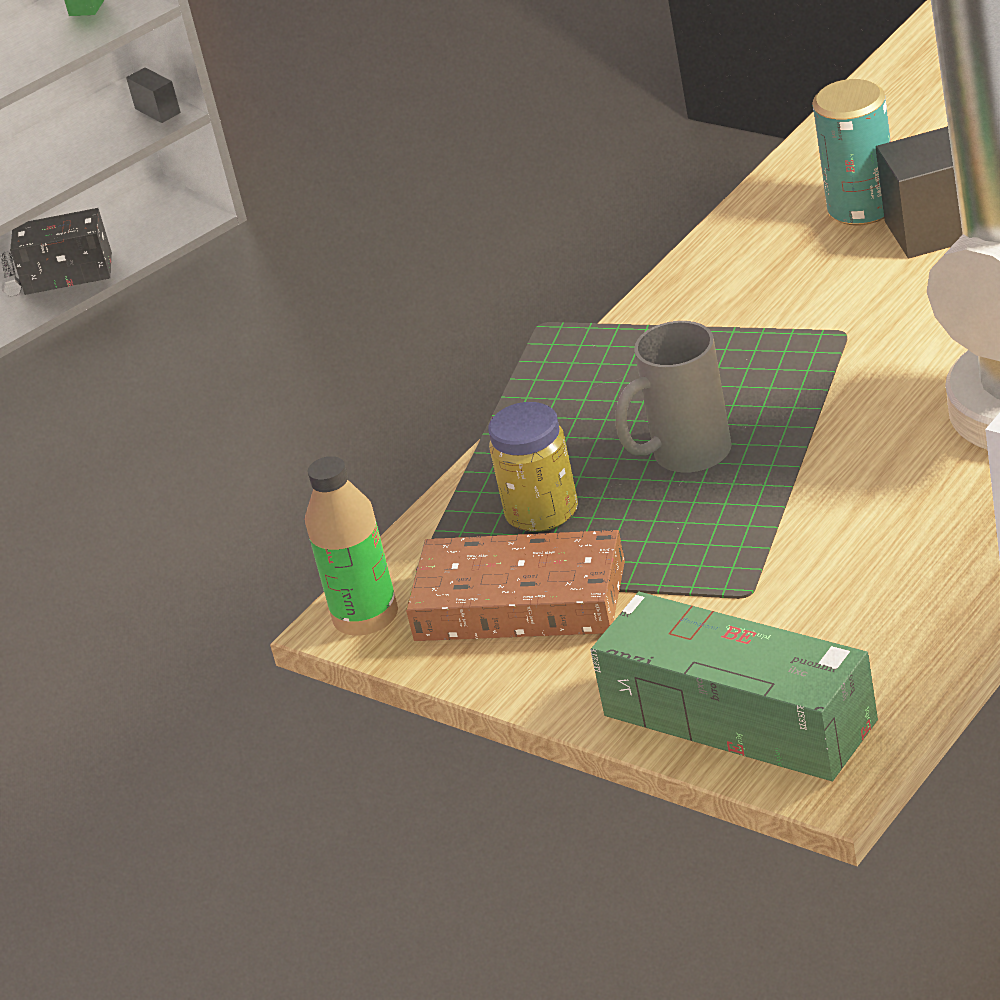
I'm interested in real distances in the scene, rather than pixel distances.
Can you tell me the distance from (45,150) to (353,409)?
64.5 cm

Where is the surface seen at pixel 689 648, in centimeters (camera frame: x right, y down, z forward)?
(14.3, 11.2, 237.7)

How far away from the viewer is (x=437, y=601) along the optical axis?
2.530 metres

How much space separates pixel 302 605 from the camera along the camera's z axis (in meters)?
3.725

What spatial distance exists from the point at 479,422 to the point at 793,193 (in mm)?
1036

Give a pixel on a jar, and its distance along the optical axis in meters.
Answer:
(532, 467), 2.587 meters

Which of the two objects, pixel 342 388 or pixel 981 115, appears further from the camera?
pixel 342 388

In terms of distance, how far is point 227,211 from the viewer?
4.447 meters

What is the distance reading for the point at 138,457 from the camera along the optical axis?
402.9 cm

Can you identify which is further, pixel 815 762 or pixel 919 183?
pixel 919 183

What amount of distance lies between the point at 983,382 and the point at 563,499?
1.188 ft

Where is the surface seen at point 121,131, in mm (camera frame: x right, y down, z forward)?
(-520, -506, 4336)

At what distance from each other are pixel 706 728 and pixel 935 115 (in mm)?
902

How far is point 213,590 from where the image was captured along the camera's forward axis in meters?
3.779

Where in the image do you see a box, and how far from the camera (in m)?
(736, 685), 2.334 m

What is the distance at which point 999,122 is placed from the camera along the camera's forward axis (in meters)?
2.443

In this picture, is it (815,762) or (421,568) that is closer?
(815,762)

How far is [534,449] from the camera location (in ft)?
8.466

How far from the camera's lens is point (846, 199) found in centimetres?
290.2
